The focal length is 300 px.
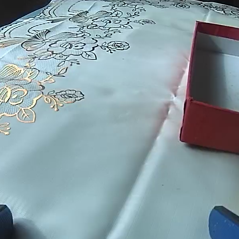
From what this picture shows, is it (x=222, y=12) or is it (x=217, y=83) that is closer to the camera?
(x=217, y=83)

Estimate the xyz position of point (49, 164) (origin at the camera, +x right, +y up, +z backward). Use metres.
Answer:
(-0.044, -0.028, -0.183)

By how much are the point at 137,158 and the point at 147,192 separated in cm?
2.9

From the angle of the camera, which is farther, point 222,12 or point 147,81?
point 222,12

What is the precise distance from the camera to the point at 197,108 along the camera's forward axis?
0.594 ft

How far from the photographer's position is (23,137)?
0.204 m

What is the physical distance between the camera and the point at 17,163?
0.183 m

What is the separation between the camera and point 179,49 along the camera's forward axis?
1.122 feet

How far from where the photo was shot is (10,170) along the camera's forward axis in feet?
0.580

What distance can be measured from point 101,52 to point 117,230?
0.744 ft

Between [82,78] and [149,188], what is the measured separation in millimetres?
143

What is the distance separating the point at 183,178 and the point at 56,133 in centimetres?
9.3

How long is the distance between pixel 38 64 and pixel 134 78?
0.333 feet

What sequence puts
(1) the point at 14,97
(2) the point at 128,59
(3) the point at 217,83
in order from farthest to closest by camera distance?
(2) the point at 128,59, (3) the point at 217,83, (1) the point at 14,97

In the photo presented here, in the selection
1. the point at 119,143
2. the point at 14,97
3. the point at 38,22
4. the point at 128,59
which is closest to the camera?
the point at 119,143

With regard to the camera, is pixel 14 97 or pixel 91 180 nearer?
pixel 91 180

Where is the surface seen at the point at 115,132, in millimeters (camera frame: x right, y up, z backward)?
(-3, -9, -213)

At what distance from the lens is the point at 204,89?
0.853ft

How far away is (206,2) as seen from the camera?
572 millimetres

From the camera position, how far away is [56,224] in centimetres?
14.6

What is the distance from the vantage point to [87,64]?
30.1 centimetres

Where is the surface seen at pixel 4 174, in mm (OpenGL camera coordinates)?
(-72, -33, -174)

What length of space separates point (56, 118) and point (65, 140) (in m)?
0.029
